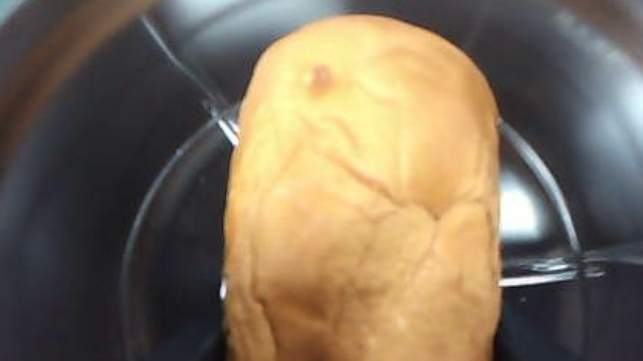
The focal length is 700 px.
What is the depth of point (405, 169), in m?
0.105
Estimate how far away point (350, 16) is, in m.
0.119
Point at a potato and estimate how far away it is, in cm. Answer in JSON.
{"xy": [358, 279], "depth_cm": 10.2}
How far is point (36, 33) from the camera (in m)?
0.122
